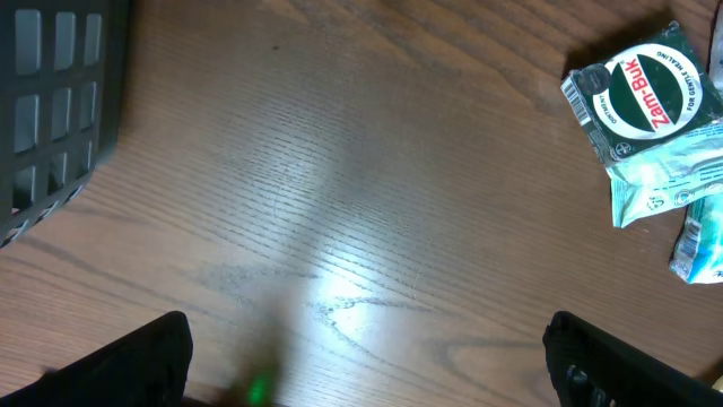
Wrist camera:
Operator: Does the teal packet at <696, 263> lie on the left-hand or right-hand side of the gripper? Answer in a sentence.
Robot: That's right.
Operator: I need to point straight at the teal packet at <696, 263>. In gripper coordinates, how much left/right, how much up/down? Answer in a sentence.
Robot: Shift 242 mm right and 83 mm down.
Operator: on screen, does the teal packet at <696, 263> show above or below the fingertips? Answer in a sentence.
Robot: In the picture, the teal packet at <696, 263> is above the fingertips.
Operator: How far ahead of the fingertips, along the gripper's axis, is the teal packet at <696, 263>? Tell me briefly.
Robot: 148 mm along the approach axis.
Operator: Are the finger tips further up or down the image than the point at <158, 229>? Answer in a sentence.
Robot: The finger tips are further down in the image.
